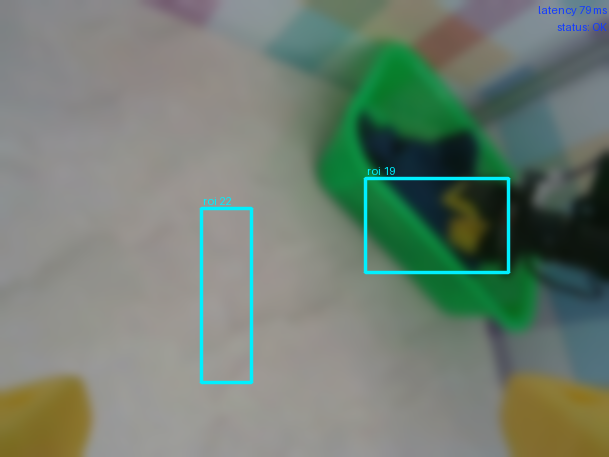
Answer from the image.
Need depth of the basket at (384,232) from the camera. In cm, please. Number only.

56.0

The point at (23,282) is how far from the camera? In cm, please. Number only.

32.0

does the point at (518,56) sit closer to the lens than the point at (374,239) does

no

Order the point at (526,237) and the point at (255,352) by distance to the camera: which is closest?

point at (255,352)

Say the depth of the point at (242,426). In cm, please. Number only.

39.6

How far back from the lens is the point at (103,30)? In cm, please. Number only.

43.2

